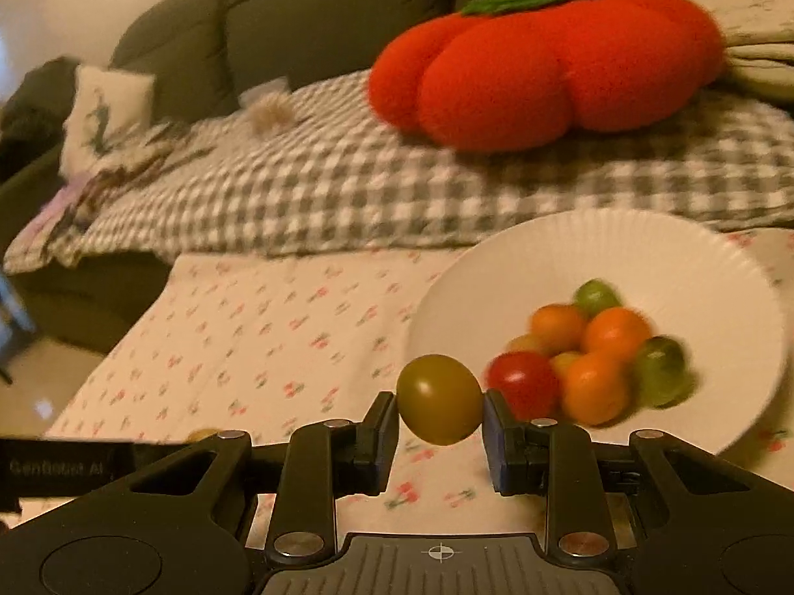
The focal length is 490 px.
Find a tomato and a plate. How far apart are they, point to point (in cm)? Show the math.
Tomato: at (438, 399), depth ≈ 13.0 cm
Plate: at (735, 277), depth ≈ 24.8 cm
Difference across the image ≈ 17.6 cm
Depth difference = 24.8 - 13.0 = 11.8 cm
Straight-line distance = √(difference across the image² + depth difference²) = √(17.6² + 11.8²) = 21.2 cm
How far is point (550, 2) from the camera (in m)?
0.386
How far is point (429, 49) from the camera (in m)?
0.399
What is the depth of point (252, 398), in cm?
33.1
